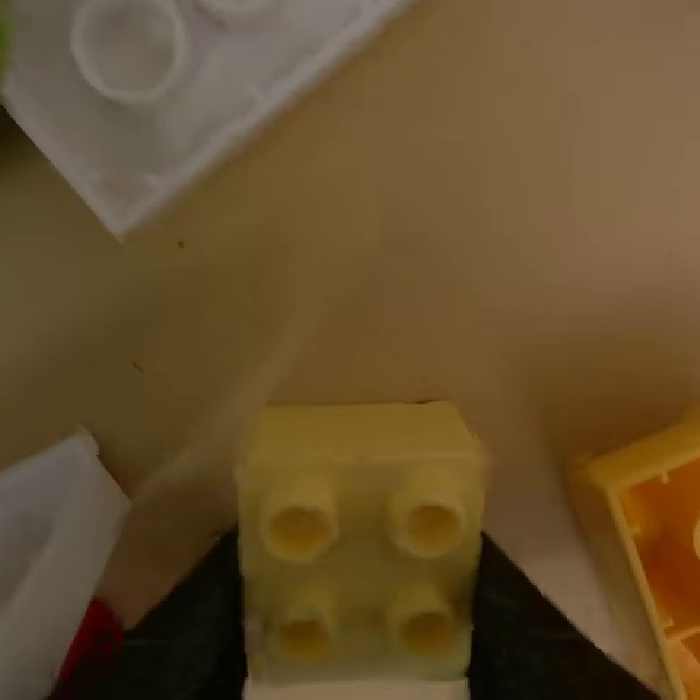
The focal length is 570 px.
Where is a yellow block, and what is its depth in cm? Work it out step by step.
Position in the image: (360, 534)
Edges: (240, 546), (480, 540)
Size in the image = sqrt((480 - 240)^2 + (546 - 540)^2) = 240 px
Real size: about 3.2 cm
Depth = focal length * real size / size in the image = 570 * 3.2 / 240 = 7.6 cm
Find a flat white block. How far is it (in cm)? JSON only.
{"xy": [196, 88], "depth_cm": 6.7}
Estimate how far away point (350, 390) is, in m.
0.090
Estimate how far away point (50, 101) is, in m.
0.066
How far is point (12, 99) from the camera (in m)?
0.065
